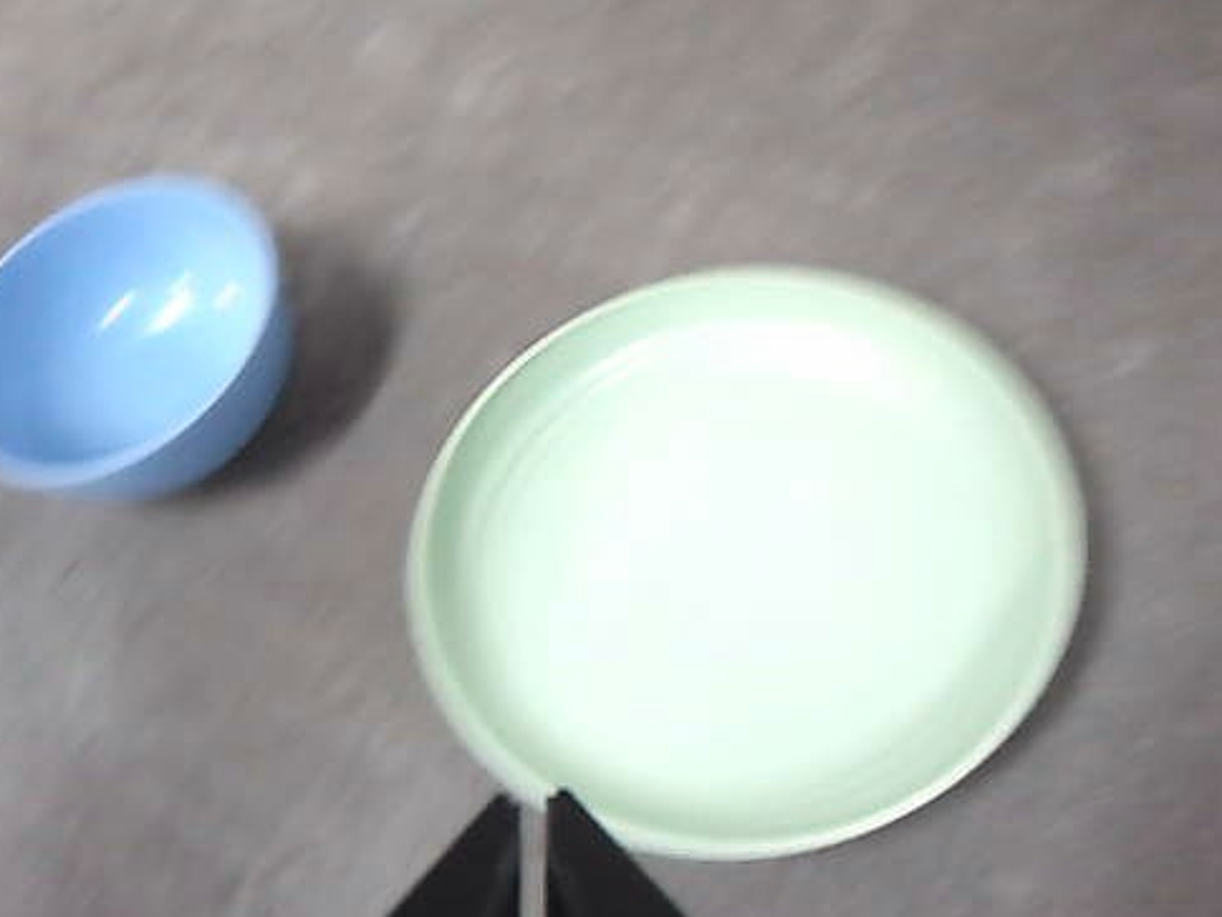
How wide does the green plate at (x=748, y=557) measure?
0.204 meters.
